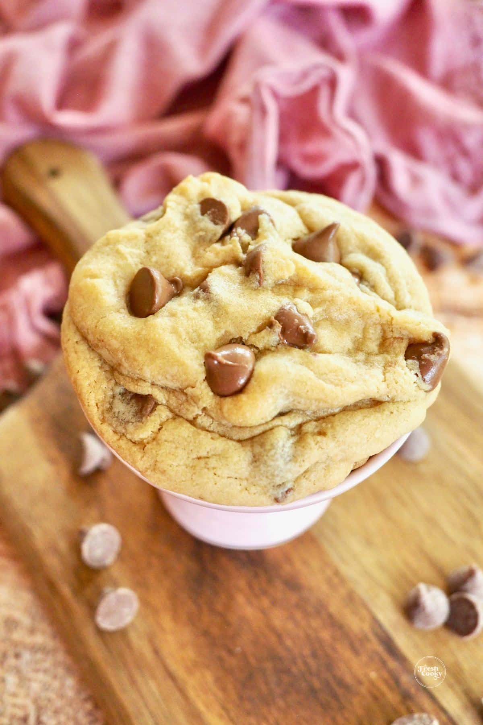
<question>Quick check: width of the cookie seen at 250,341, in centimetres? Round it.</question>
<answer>around 9 cm</answer>
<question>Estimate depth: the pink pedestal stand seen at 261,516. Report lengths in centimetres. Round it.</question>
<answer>around 26 cm</answer>
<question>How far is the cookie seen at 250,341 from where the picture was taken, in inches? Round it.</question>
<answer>around 9 in</answer>
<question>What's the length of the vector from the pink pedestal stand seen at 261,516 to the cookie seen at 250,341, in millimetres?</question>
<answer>around 51 mm</answer>
